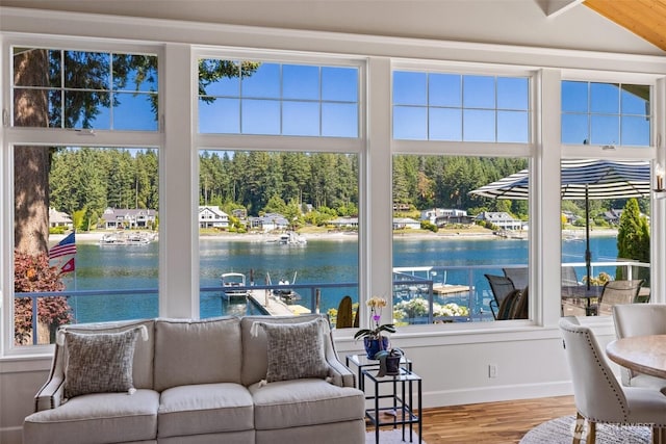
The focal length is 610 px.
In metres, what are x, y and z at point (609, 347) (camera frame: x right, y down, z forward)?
(1.68, 0.77, 3.70)

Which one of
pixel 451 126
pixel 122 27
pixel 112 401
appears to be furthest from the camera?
pixel 451 126

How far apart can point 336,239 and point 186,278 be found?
120cm

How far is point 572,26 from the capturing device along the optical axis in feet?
17.2

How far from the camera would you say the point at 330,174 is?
15.9 feet

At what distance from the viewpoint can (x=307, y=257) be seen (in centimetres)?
480

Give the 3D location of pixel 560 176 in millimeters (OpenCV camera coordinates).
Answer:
(1965, -396, 5262)

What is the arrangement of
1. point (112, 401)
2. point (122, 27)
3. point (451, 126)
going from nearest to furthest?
point (112, 401) → point (122, 27) → point (451, 126)

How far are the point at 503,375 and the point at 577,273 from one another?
116 cm

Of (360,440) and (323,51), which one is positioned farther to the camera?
(323,51)

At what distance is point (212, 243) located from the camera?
4605 mm

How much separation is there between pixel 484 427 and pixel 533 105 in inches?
106

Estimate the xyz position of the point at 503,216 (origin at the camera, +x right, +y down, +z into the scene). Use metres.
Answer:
(1.47, -0.04, 5.25)

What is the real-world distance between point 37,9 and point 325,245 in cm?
263

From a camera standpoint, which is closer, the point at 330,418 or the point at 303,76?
the point at 330,418

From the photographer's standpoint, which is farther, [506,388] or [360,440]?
[506,388]

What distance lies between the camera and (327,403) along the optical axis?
3650mm

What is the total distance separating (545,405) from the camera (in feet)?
16.1

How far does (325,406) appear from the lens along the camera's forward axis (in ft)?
12.0

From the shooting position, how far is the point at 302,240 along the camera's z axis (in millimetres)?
4797

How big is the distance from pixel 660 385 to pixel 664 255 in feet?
6.55

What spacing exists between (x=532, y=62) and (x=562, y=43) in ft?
1.17

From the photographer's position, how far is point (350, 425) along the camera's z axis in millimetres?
3682
